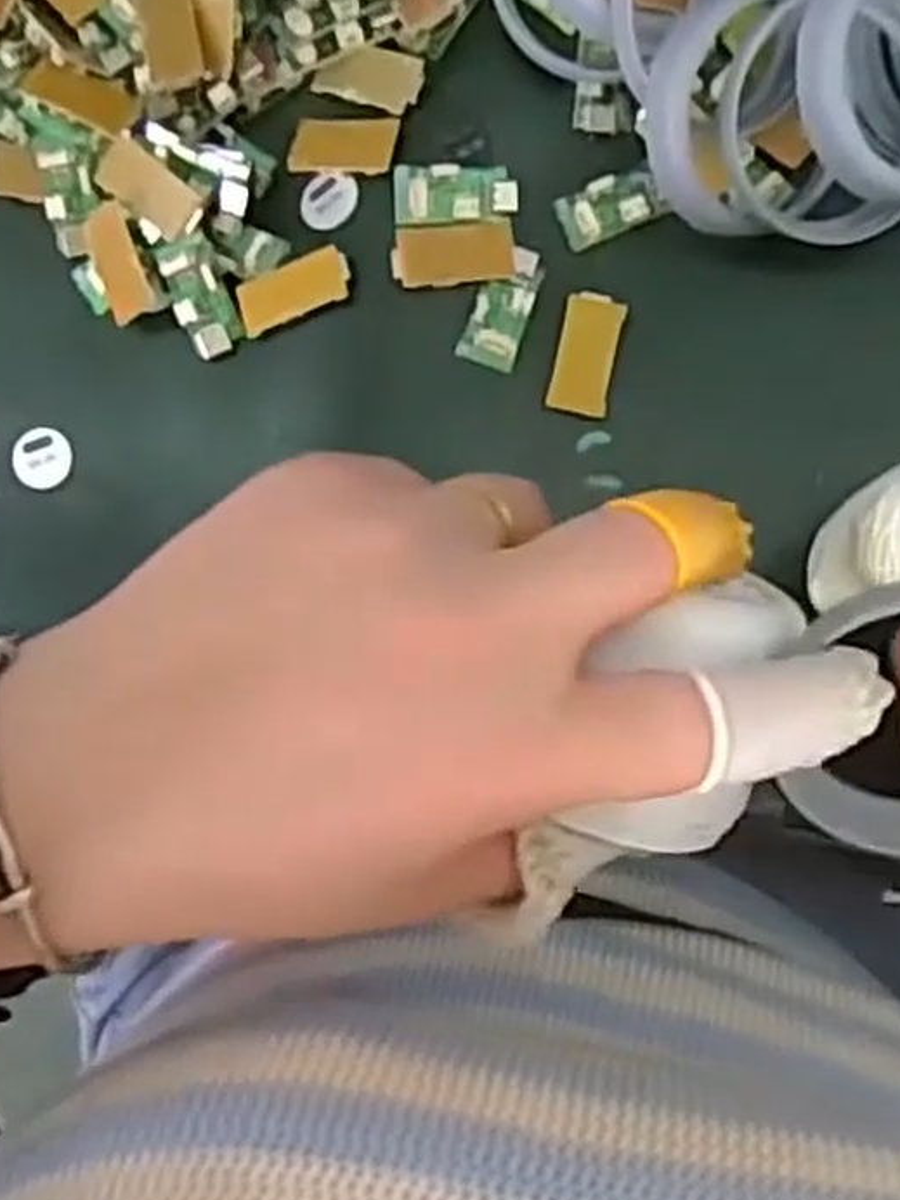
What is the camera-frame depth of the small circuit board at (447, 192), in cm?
33.1
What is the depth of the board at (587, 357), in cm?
33.0
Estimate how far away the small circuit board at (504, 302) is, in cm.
33.3
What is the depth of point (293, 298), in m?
0.33
